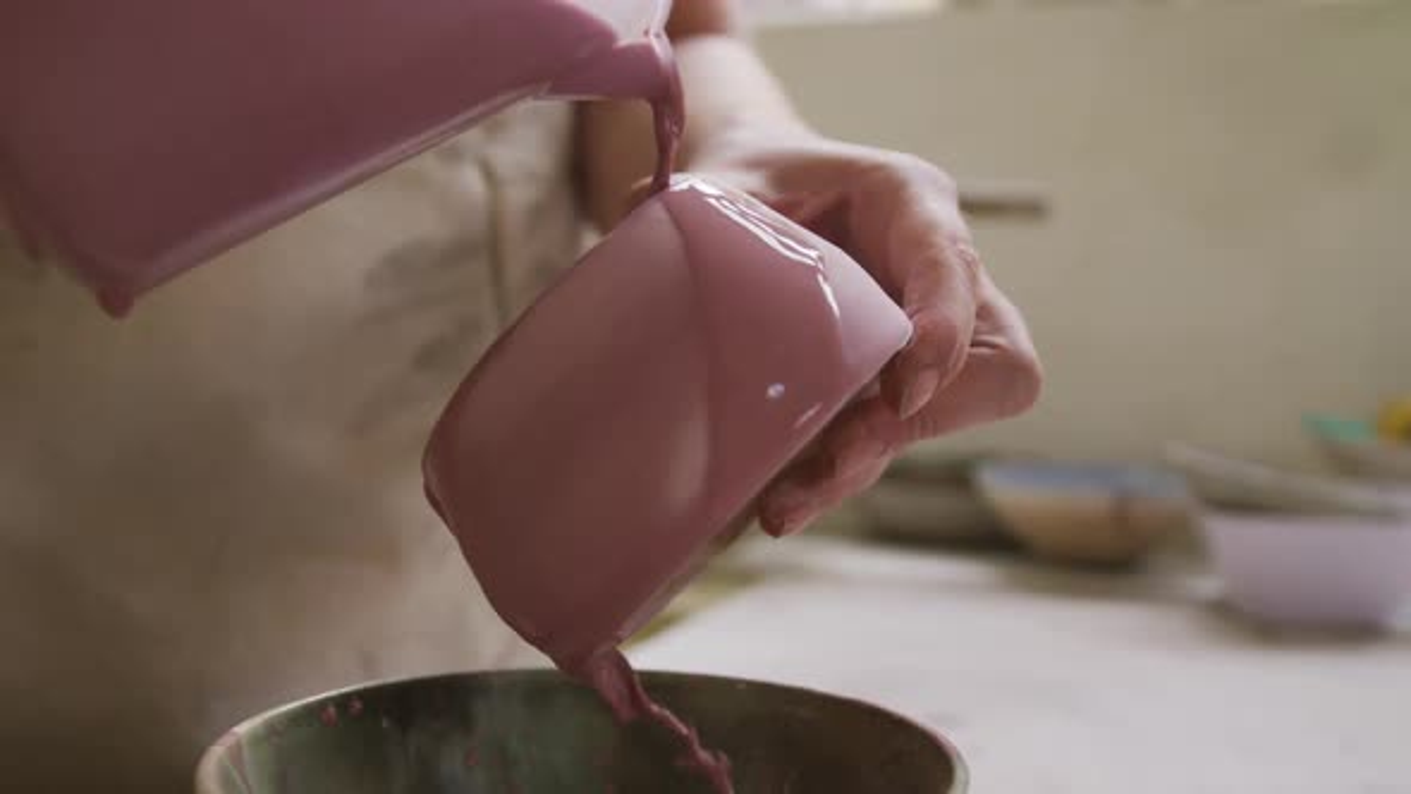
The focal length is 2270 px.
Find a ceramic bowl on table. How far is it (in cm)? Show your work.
Location: (1086, 508)
Endpoints: (981, 491), (1189, 517)
Size in pixels = √((1189 − 981)² + (517 − 491)²) = 210 px
True size ≈ 13.5 cm
Distance = focal length × true size ÷ size in pixels = 2270 × 13.5 ÷ 210 = 145.9 cm
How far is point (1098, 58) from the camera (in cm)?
165.7
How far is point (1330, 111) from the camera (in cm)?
159.4
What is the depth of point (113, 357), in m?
0.742
